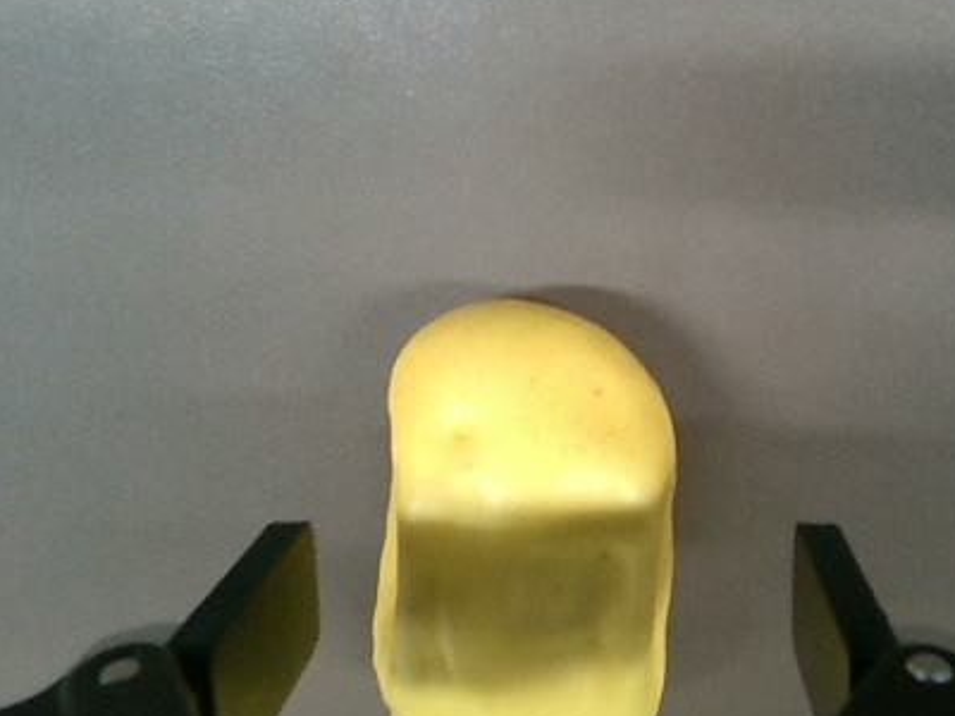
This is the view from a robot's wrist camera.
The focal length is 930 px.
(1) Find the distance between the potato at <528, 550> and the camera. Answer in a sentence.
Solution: Its depth is about 14.9 centimeters.
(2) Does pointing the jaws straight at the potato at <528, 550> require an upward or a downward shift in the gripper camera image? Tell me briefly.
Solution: Up, in the camera frame.
